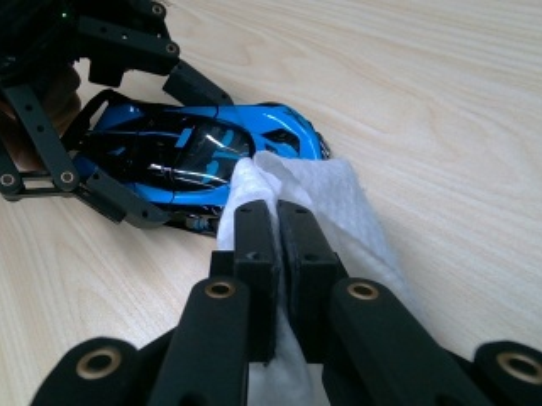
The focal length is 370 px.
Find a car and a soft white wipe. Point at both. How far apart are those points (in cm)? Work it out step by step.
Car: at (166, 148), depth ≈ 17.9 cm
Soft white wipe: at (317, 183), depth ≈ 12.5 cm
Gap across the image ≈ 6.4 cm
Depth gap = 17.9 - 12.5 = 5.4 cm
Distance = √(gap across the image² + depth gap²) = √(6.4² + 5.4²) = 8.4 cm
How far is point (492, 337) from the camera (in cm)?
11.8
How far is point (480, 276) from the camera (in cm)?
12.9
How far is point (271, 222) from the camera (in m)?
0.093
